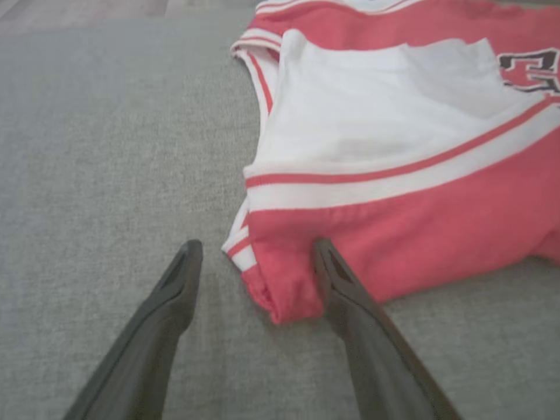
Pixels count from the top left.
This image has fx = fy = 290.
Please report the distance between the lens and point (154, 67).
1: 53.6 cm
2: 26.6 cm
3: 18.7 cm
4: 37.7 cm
3
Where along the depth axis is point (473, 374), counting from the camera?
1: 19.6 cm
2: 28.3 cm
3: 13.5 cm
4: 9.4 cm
4
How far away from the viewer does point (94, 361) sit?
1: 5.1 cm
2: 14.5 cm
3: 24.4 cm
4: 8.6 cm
4
